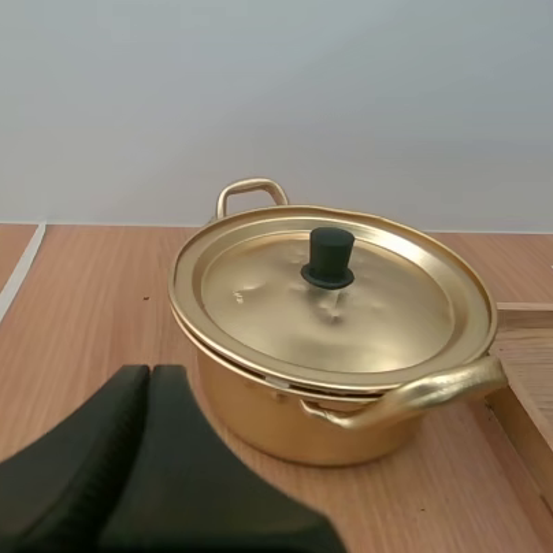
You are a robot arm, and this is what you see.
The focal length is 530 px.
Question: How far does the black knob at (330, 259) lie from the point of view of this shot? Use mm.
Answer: 270 millimeters, roughly.

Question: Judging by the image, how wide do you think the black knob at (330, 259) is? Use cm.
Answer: Around 2.1 centimeters across.

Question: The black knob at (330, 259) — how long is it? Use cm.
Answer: 3.2 centimeters or so.

